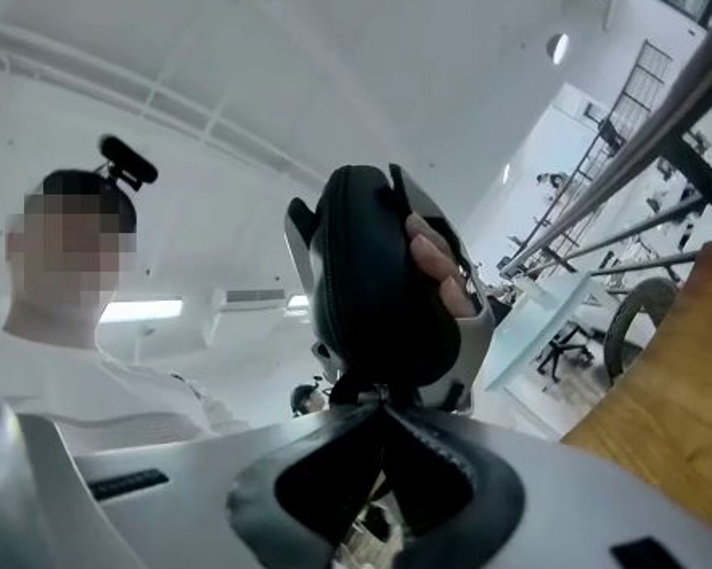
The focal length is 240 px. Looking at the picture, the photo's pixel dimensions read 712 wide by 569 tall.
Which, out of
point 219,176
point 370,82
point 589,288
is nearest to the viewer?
point 589,288

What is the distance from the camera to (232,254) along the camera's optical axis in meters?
2.816

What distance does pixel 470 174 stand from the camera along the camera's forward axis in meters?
4.102

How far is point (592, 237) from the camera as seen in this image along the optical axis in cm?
316.6

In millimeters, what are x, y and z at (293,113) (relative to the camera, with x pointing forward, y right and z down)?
(2149, -668, -1717)

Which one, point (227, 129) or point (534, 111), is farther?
point (534, 111)

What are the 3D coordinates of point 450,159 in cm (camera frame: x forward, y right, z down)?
(387.8, 166.9, -226.6)

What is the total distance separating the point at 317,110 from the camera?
228.4cm

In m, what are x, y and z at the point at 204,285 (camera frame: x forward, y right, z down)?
(2.802, -1.867, 0.010)

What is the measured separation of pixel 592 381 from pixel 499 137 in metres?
4.305

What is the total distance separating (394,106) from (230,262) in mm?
2961

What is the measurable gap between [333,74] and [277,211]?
164.7 centimetres

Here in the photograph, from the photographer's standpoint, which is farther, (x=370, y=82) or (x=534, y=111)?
(x=534, y=111)

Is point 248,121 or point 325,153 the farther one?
point 325,153

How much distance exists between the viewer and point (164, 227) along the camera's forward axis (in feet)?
6.577

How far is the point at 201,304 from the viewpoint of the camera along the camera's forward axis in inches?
116.07

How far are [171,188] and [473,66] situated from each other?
4426 mm

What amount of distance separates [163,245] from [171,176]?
0.717 m

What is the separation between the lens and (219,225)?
2.435 meters

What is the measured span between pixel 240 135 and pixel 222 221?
90.5cm

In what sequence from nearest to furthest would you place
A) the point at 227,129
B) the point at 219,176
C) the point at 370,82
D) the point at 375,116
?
the point at 227,129
the point at 219,176
the point at 370,82
the point at 375,116

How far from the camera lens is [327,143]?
269.1cm

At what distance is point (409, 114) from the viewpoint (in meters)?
3.070
